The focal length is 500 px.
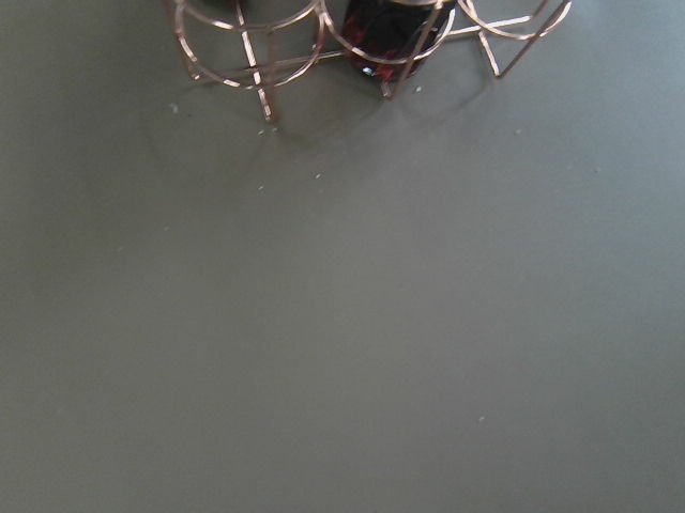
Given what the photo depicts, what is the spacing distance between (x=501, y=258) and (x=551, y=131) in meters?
0.093

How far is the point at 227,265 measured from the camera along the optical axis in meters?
0.315

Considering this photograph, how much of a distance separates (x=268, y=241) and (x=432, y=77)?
15.4 centimetres

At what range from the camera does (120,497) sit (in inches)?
11.95

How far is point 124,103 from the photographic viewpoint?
1.034ft

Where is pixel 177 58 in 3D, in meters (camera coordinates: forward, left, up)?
(0.319, 0.106, 0.129)

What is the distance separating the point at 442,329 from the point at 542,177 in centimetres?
12.2

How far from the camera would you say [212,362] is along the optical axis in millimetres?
312

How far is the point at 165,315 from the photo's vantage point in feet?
1.020

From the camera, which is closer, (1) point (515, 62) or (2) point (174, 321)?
(2) point (174, 321)

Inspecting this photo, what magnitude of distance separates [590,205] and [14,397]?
15.25 inches

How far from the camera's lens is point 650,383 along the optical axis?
333 mm

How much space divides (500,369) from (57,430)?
0.280 metres

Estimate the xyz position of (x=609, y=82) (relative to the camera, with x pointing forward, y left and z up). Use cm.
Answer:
(34.1, -18.3, 12.2)

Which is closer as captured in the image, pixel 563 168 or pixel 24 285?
pixel 24 285

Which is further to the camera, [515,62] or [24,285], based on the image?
[515,62]

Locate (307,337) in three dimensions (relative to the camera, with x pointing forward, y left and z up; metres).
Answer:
(0.317, 0.022, -0.050)

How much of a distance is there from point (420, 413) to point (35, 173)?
0.285m

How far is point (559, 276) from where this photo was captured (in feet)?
1.087

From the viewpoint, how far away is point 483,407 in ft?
1.061

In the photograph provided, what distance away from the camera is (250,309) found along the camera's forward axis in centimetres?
31.5
